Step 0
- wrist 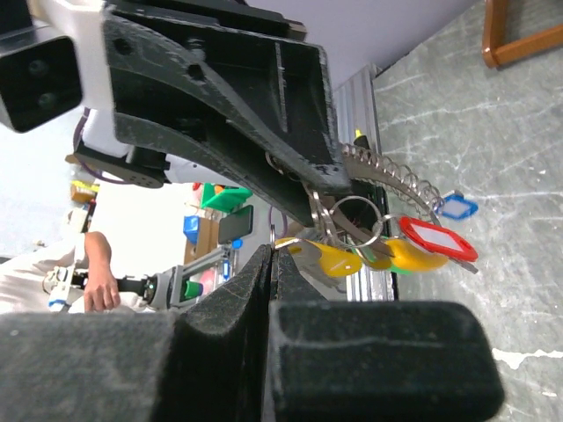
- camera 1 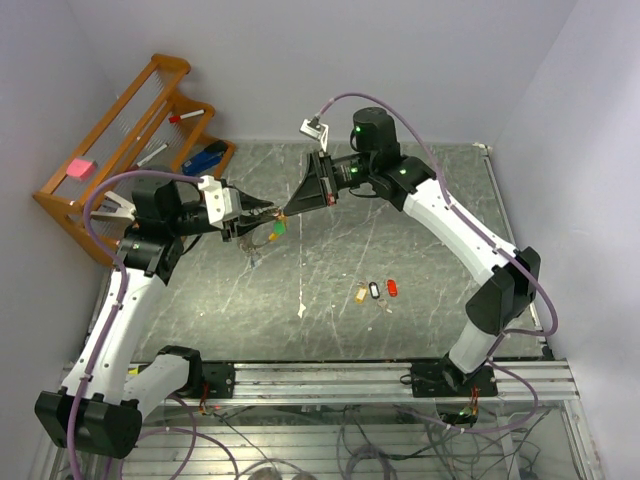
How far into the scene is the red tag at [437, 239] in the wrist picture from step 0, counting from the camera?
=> about 0.153 m
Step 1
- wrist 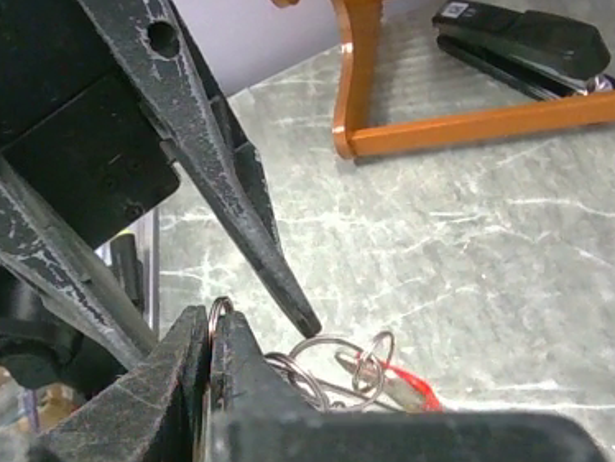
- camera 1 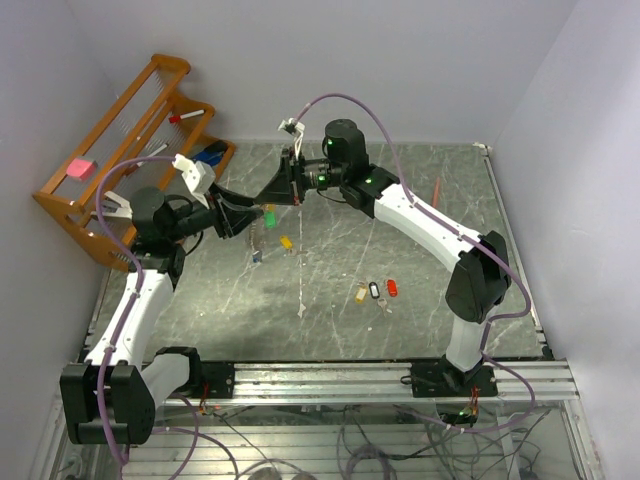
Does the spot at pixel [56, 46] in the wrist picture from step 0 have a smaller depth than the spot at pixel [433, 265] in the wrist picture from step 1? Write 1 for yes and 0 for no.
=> 1
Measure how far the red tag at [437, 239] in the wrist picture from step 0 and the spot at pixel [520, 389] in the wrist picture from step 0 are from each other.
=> about 0.318 m
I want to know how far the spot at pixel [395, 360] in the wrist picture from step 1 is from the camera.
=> about 0.454 m
